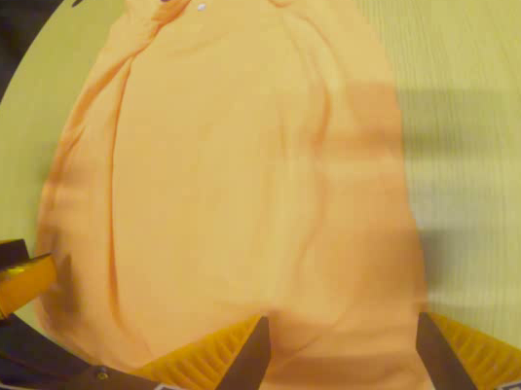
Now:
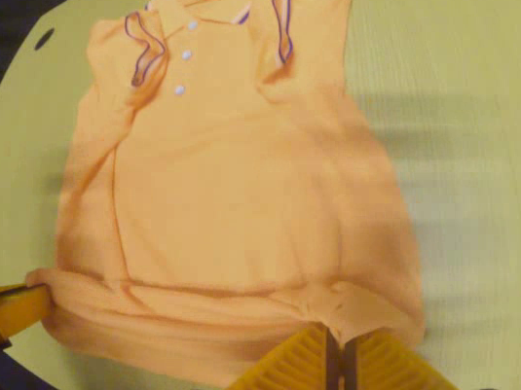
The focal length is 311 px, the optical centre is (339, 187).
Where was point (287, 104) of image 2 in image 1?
[294, 5]
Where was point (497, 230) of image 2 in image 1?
[494, 103]
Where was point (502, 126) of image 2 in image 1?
[493, 24]
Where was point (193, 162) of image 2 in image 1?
[203, 52]
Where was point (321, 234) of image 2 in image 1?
[311, 95]
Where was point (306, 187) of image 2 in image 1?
[301, 59]
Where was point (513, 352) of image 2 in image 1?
out of view
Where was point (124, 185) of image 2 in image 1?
[137, 79]
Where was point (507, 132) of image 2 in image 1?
[498, 28]
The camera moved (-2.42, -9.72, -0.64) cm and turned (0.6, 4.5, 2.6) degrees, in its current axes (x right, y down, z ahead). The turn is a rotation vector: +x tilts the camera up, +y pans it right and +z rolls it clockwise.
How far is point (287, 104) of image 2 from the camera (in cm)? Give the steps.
Same point in image 1: (294, 5)
Lens distortion: too large to triangulate
Estimated depth: about 21.9 cm
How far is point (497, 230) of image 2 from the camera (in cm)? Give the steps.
Same point in image 1: (494, 103)
Lens distortion: too large to triangulate
Estimated depth: about 19.1 cm
